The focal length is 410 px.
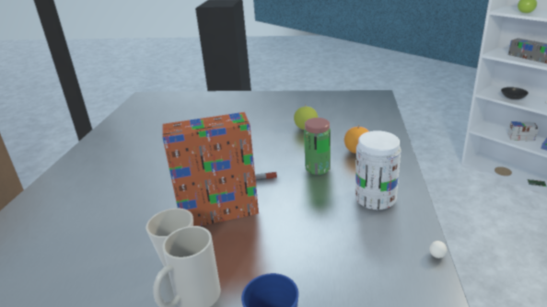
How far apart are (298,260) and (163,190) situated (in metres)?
0.383

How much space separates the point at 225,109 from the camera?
1.341m

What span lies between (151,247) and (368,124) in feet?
2.245

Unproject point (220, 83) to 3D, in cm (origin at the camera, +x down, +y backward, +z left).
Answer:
(-41.1, -242.6, 30.5)

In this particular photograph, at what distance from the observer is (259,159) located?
105.4 centimetres

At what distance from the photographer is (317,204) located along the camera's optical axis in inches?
34.43

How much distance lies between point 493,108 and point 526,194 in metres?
0.511

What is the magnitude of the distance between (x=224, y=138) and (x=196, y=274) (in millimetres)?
247

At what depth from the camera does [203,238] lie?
26.46 inches

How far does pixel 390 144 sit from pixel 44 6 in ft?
5.402

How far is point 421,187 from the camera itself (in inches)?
35.33

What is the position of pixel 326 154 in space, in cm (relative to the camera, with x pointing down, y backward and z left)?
(0.3, -94.5, -12.2)

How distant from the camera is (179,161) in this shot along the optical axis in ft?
2.505

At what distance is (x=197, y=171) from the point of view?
782 millimetres

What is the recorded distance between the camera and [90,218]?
893mm

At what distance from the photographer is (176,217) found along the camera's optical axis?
763 millimetres

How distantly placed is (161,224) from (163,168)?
312 millimetres

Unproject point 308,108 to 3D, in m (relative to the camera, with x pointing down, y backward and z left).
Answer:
(-0.126, -1.154, -0.100)
